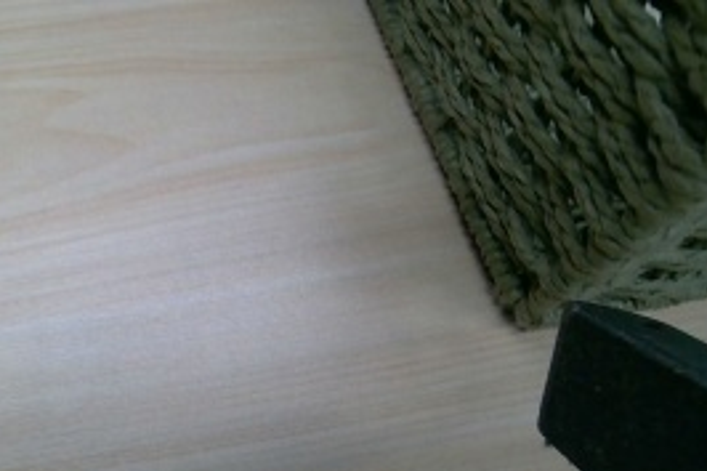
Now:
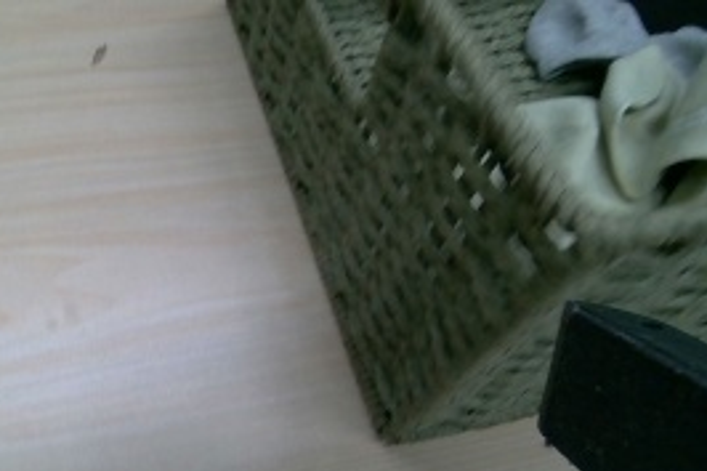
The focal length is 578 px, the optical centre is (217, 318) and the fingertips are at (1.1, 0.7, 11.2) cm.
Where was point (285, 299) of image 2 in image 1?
[364, 140]
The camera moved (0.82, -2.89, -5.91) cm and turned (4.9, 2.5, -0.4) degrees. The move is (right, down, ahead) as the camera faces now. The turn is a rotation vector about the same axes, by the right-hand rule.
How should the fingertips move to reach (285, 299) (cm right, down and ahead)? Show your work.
Same point in image 1: (364, 140)
Lens distortion: small
Without the rotation = (364, 140) rotated by (-4.9, -2.5, 0.4) degrees = (336, 195)
Shift in y = 195 − 299 = -104 px
Pixels from centre = 195 − 318 = -123 px
Depth = (focal length × move down − pixels from centre × move ahead) / shift = (578 × (-2.89) − (-123) × (-5.91)) / (-104) = (-1670.42 − 726.93) / (-104) = -2397.35 / (-104) = 23.1 cm
Right of the camera = (x − centre x) × depth / focal length = (285 − 217) × 23.1 / 578 = 2.7 cm
Down from the camera = (y − centre y) × depth / focal length = (299 − 318) × 23.1 / 578 = -0.8 cm
From the fingertips = (right, down, depth) − fingertips = (2.7, -0.8, 23.1) − (1.1, 0.7, 11.2) = (1.6, -1.5, 11.9) cm
Between the fingers? no
